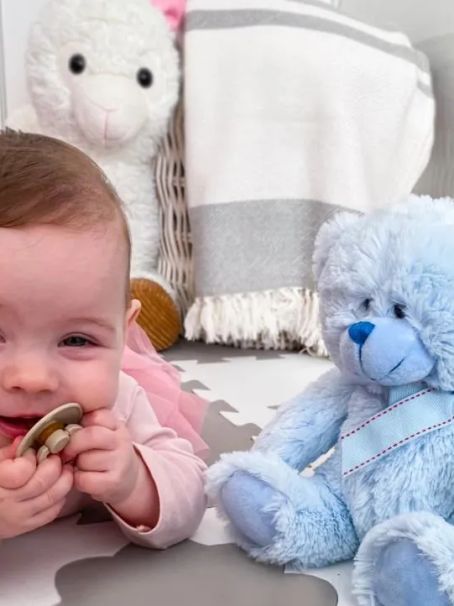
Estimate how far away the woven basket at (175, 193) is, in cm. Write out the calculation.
Endpoints: (175, 109), (183, 316)
Physical span: about 34.4 cm
Span in the image = sqrt((183 - 175)^2 + (316 - 109)^2) = 207 px
Focal length: about 740 px
Depth = focal length * physical span / span in the image = 740 * 34.4 / 207 = 123.0 cm
